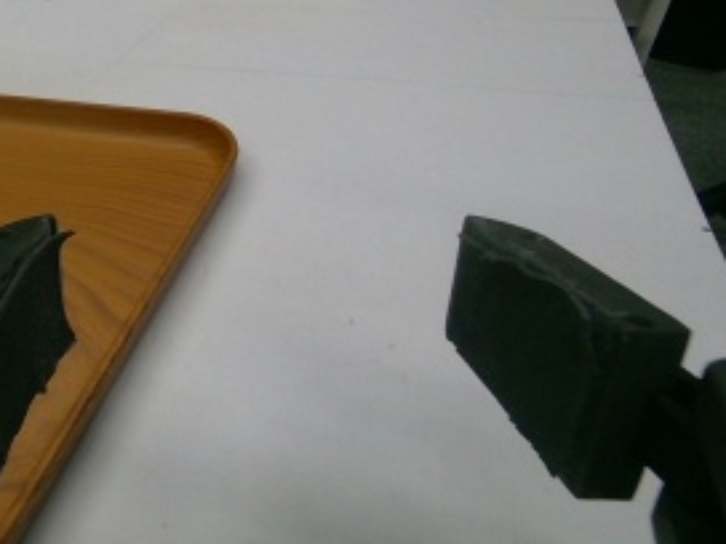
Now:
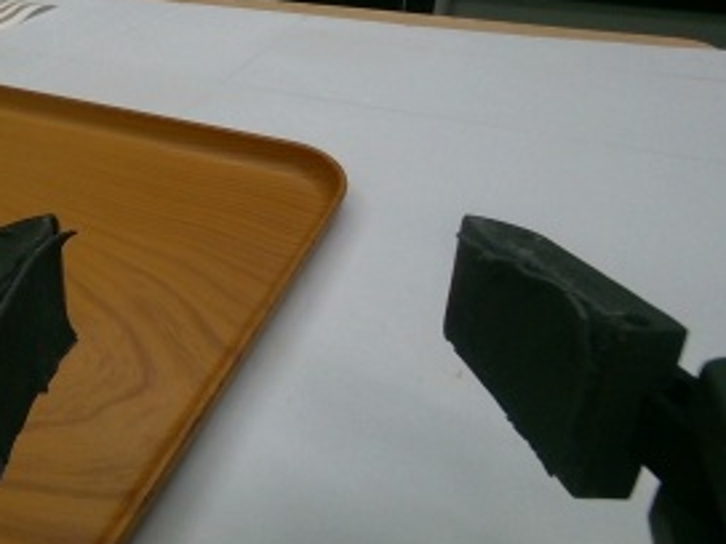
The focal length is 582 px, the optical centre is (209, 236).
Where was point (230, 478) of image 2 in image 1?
[129, 451]
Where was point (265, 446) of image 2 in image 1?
[163, 415]
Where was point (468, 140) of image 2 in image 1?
[358, 96]
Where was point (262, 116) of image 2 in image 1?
[158, 91]
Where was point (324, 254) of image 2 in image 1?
[220, 221]
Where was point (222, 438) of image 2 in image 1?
[121, 413]
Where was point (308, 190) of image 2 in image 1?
[201, 159]
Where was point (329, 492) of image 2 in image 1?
[227, 450]
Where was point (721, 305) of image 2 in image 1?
[586, 227]
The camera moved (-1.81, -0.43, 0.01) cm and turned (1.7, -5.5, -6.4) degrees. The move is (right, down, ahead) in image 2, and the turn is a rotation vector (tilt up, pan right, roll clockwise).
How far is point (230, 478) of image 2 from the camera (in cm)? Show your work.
Match in image 1: (129, 451)
Lens distortion: small
Without the rotation = (129, 451) rotated by (-1.7, 5.5, 6.4) degrees = (160, 461)
Shift in x = 160 − 230 = -70 px
Pixels from centre = 160 − 209 = -49 px
Depth = (focal length × move right − pixels from centre × move ahead) ÷ shift = (582 × (-1.81) − (-49) × 0.01) ÷ (-70) = (-1053.42 − (-0.49)) ÷ (-70) = -1052.93 ÷ (-70) = 15.0 cm
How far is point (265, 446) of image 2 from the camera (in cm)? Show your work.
Match in image 1: (163, 415)
Lens distortion: small
Without the rotation = (163, 415) rotated by (-1.7, 5.5, 6.4) degrees = (198, 430)
Shift in x = 198 − 265 = -67 px
Pixels from centre = 198 − 209 = -11 px
Depth = (focal length × move right − pixels from centre × move ahead) ÷ shift = (582 × (-1.81) − (-11) × 0.01) ÷ (-67) = (-1053.42 − (-0.11)) ÷ (-67) = -1053.31 ÷ (-67) = 15.7 cm
